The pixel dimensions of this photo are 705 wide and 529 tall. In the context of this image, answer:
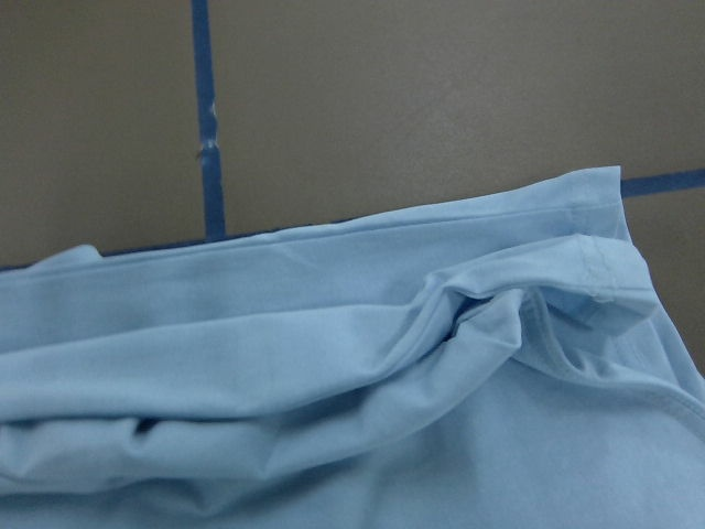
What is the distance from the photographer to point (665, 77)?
0.917ft

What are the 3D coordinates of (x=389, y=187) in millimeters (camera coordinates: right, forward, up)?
(18, 256, 38)

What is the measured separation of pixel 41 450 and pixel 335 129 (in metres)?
0.196

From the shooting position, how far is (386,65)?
0.287 meters

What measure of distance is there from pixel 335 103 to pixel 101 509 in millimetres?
219

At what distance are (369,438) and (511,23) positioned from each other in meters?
0.244

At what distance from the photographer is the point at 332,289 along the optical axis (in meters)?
0.231

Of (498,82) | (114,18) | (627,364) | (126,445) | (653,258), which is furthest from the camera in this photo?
(114,18)

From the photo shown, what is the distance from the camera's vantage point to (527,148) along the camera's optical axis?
26.3cm

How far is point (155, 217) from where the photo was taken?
252 mm

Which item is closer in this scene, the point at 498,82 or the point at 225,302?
the point at 225,302

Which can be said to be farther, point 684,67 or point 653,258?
point 684,67

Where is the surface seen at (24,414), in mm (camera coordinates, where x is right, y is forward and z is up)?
(-131, 202, -61)

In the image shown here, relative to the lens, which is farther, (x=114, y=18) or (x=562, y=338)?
(x=114, y=18)

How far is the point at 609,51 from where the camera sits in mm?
287

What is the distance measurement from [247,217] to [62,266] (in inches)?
3.41

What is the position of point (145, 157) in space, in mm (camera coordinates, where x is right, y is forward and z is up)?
(-109, 266, 55)

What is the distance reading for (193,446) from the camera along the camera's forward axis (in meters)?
0.199

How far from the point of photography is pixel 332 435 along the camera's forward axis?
0.668 feet

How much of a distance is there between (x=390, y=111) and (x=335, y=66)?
44 mm

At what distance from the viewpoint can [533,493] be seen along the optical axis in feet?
0.657

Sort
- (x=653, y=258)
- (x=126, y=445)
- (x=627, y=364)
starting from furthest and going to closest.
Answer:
(x=653, y=258)
(x=627, y=364)
(x=126, y=445)

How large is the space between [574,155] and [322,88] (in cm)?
13.8
